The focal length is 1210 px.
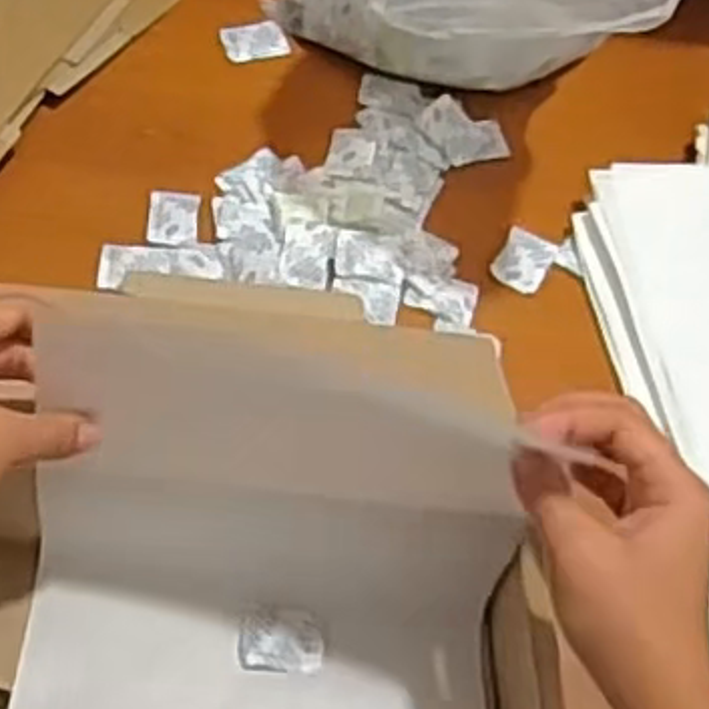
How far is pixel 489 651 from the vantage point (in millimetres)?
610

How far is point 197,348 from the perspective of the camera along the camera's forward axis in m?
0.634

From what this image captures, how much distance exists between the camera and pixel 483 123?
0.770m

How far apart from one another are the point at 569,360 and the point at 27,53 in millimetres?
372

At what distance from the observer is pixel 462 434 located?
0.635 meters

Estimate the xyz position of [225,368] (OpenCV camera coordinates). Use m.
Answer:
(-0.068, 0.006, 0.634)

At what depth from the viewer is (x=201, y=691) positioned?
581 millimetres

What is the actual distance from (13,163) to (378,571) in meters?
0.310

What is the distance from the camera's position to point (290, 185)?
28.36 inches

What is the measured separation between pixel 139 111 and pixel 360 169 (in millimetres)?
142

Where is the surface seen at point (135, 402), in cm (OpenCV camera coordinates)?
(-11.3, 2.4, 61.8)

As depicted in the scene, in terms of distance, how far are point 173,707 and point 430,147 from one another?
0.366 metres

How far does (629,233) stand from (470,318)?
0.109 meters

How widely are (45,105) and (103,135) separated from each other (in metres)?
0.042

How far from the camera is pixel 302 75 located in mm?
770

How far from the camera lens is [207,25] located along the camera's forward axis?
0.781m

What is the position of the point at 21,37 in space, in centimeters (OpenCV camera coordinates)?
(-20.7, -19.7, 71.5)

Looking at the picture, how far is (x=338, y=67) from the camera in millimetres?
779
